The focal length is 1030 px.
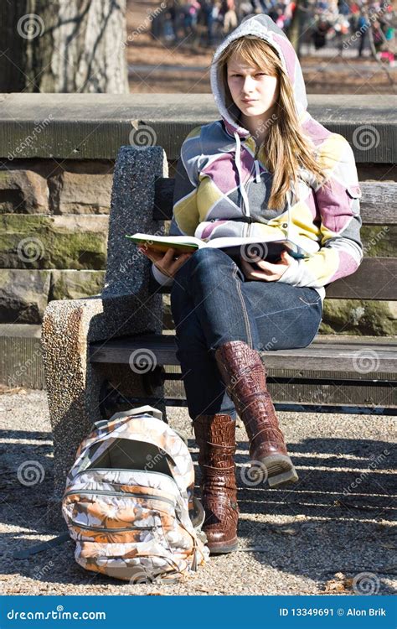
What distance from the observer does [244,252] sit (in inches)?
130

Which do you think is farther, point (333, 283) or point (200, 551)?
point (333, 283)

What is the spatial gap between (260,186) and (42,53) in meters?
3.20

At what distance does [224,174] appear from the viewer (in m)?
3.48

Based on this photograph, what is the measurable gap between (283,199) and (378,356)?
0.61m

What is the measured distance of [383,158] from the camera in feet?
14.6

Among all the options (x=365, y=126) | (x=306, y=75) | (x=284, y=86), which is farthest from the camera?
(x=306, y=75)

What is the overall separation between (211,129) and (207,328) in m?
0.87

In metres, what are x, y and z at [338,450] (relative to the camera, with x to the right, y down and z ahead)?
(0.58, 0.56, 4.28)

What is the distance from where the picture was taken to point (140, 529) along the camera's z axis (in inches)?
113

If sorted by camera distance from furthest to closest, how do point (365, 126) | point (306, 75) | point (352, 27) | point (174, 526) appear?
1. point (352, 27)
2. point (306, 75)
3. point (365, 126)
4. point (174, 526)

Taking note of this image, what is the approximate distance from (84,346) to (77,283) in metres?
1.57

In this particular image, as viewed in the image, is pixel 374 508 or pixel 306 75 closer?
pixel 374 508

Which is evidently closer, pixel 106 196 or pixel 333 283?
pixel 333 283

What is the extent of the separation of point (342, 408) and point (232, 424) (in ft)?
1.77

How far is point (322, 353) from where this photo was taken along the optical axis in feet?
10.8

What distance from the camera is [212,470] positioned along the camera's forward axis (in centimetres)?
312

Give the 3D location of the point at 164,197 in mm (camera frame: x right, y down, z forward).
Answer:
(-126, -435, 3850)

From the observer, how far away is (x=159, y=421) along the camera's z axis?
3082 millimetres

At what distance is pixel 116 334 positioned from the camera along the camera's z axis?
11.9 feet

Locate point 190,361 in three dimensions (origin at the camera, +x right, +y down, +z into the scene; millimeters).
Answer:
(-24, 142, 3152)

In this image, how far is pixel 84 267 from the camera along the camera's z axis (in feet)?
16.1

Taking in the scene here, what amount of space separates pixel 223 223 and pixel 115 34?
144 inches
